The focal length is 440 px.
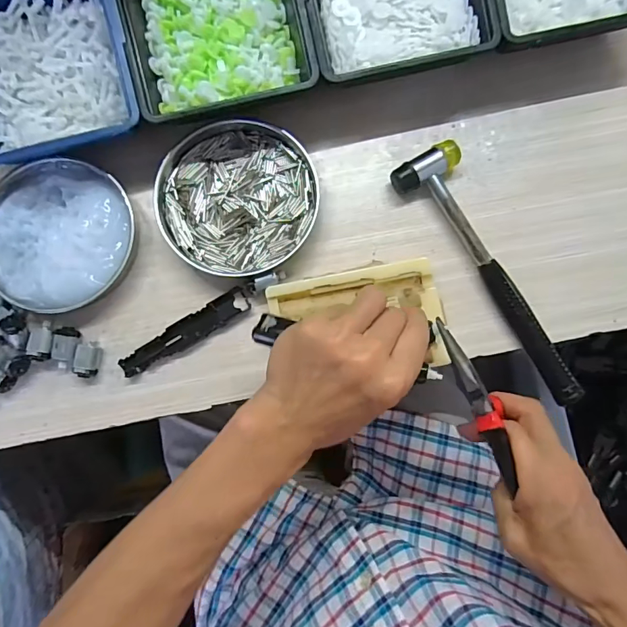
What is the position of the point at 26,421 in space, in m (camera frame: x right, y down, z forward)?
(-0.247, 0.093, 0.378)

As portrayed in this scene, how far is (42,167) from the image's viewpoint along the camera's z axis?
0.384 m

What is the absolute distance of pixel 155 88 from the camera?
0.366 metres

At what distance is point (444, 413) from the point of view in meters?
0.436

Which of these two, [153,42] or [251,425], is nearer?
[251,425]

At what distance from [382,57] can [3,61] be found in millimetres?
321

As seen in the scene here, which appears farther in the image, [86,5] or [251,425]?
[86,5]

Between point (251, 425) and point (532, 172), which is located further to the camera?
point (532, 172)

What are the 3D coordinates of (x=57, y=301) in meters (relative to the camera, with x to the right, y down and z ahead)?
(-0.213, -0.010, 0.367)

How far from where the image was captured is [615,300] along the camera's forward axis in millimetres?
378

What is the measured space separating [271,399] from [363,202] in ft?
0.662

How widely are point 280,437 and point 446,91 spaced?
0.333 m

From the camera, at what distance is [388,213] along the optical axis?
389mm

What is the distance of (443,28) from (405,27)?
0.032 m

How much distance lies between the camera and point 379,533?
14.81 inches

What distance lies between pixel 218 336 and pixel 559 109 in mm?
364

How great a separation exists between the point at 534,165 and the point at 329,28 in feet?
0.696

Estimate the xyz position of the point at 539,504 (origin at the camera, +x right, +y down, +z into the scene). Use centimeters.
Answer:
(14.4, 12.2, 28.0)

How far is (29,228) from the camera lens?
15.13 inches

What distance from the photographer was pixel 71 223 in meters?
0.375

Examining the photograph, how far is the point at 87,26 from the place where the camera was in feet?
1.247
